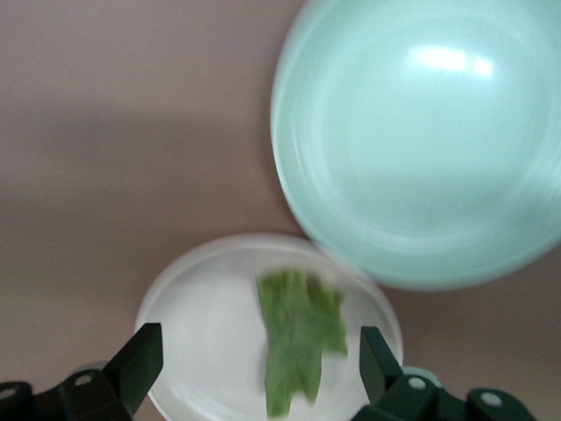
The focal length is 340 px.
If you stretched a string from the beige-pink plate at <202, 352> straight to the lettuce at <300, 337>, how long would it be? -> 82 millimetres
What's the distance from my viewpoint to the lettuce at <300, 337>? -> 258 millimetres
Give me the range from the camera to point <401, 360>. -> 251 millimetres
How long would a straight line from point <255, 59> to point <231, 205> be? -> 95 millimetres
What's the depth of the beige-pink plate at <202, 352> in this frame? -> 275 millimetres
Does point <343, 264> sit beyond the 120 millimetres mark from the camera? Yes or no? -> Yes
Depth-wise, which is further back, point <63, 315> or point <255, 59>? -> Point <63, 315>
